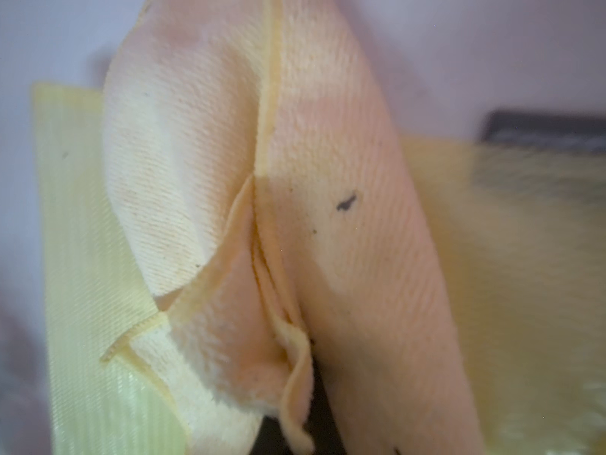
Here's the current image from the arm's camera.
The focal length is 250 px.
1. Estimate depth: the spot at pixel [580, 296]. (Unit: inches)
2.6 in
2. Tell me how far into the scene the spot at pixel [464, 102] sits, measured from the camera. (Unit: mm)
74 mm
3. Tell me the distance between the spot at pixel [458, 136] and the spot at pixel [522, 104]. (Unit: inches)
0.6 in
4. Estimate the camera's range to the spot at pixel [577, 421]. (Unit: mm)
71 mm
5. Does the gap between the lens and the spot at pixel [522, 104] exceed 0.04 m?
yes
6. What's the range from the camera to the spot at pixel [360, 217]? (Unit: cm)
7.5 cm
